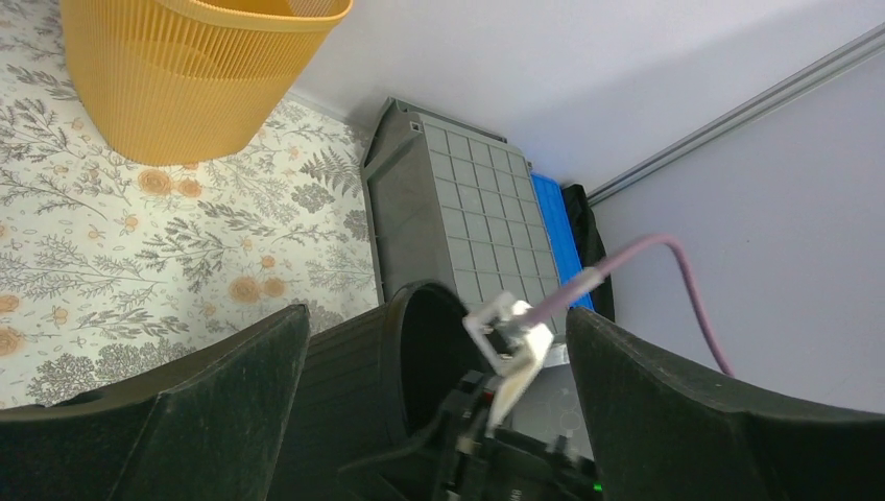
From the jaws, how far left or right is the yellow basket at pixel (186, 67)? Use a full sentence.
To be in line with the yellow basket at pixel (186, 67), the fingertips should slide 252 millimetres to the left.
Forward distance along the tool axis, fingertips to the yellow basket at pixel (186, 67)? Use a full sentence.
The along-axis distance from the fingertips to the yellow basket at pixel (186, 67) works out to 339 millimetres.
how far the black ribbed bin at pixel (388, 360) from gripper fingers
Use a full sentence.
The gap from the gripper tips to the black ribbed bin at pixel (388, 360) is around 192 millimetres.
